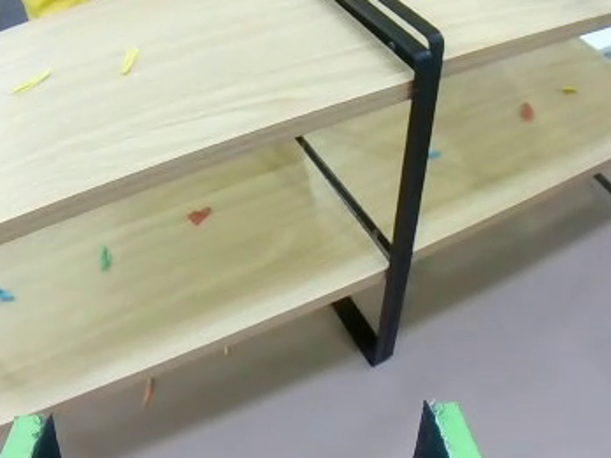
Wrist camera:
**Question:** Depth to the surface at (104, 290), please. Give it in mm.
**Answer:** 486 millimeters

**Question:** What's the distance to the surface at (288, 420) from the camera position, in mm?
**Answer:** 583 millimeters

**Question:** How far is the surface at (575, 157) beyond the surface at (374, 48) as seen from the camera, in mm?
**Answer:** 198 millimeters

**Question:** between the surface at (503, 251) and the surface at (394, 400) which is further from camera
**Answer:** The surface at (503, 251)

**Question:** What's the spatial distance between the surface at (575, 157) and the surface at (374, 48), in mm?
**Answer:** 297 millimeters

